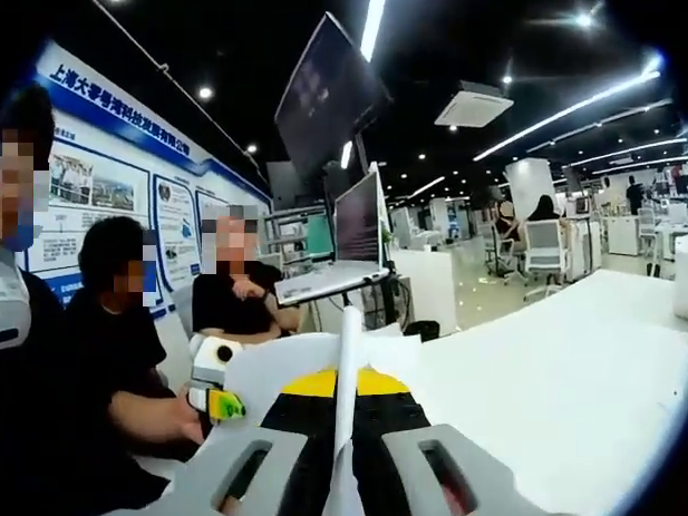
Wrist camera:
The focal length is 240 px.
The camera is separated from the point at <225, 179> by 3.1 metres.
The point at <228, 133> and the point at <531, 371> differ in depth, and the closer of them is the point at <531, 371>.
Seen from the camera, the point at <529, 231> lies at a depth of 1.9 metres.
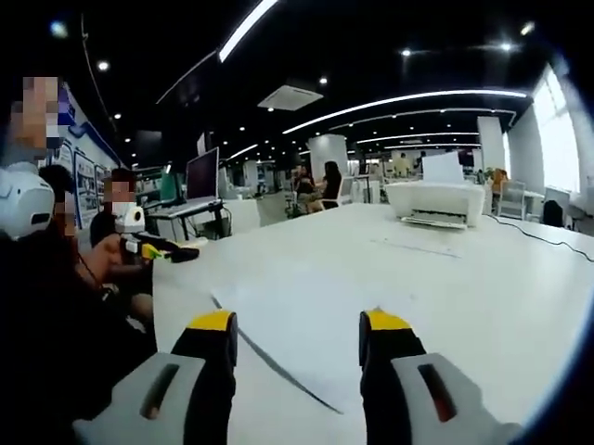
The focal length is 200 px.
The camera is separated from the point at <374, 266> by 0.4 metres.
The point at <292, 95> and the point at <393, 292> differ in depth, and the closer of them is the point at <393, 292>.
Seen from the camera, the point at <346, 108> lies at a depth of 4.0 metres.
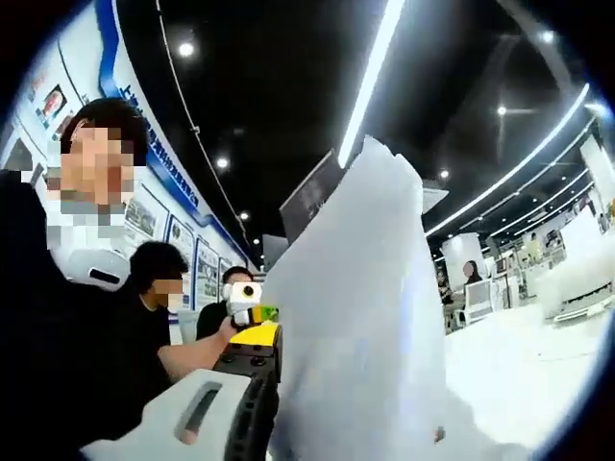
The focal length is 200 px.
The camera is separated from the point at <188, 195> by 2.3 metres.
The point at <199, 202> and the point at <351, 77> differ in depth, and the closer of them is the point at <351, 77>.
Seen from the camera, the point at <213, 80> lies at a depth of 1.5 metres.
